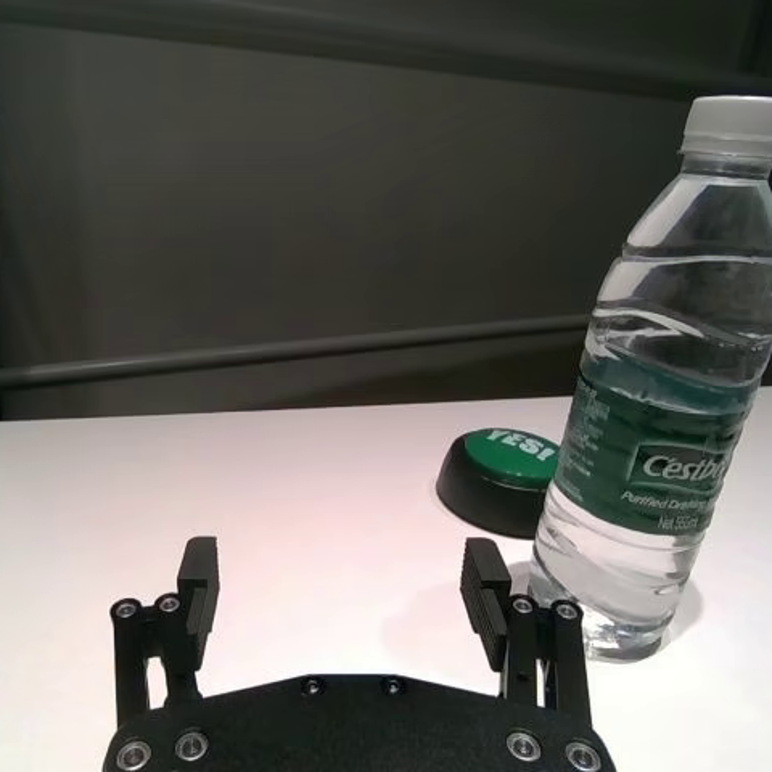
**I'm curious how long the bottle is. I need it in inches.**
roughly 8.9 in

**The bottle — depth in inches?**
roughly 8.9 in

